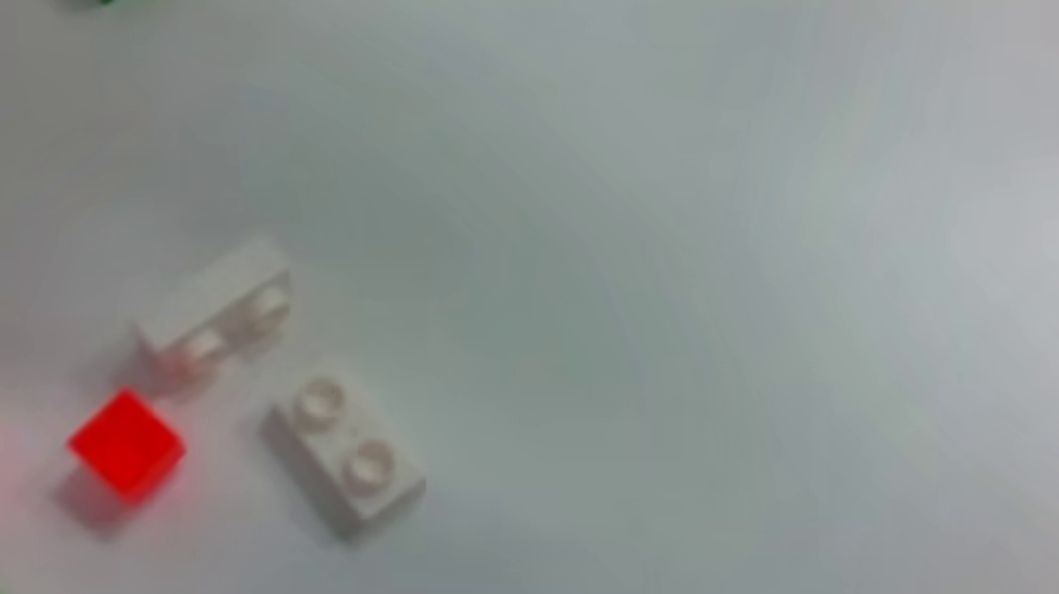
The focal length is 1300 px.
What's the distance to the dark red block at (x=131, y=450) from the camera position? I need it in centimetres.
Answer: Along the camera's viewing axis, the dark red block at (x=131, y=450) is 24.5 centimetres out.
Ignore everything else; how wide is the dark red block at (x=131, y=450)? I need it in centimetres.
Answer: The dark red block at (x=131, y=450) has a width of 1.7 centimetres.
